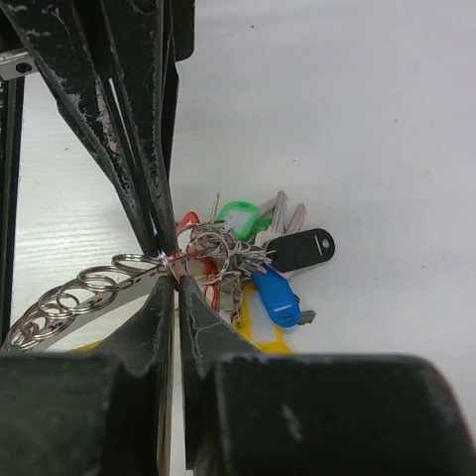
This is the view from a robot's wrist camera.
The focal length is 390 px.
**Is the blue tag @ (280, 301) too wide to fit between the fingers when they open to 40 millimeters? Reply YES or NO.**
NO

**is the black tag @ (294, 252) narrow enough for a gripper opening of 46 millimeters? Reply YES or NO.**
YES

